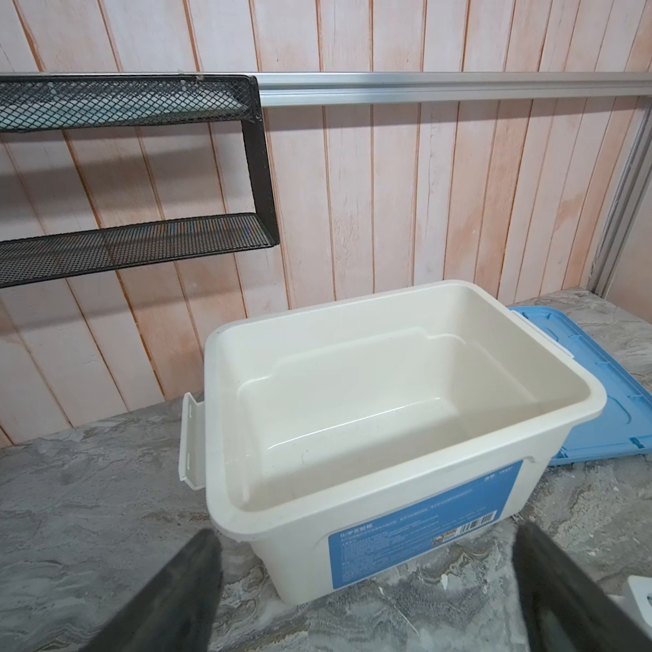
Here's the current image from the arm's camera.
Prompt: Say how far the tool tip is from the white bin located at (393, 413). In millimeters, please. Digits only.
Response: 427

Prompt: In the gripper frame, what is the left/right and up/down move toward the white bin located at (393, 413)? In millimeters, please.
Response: right: 43, down: 235

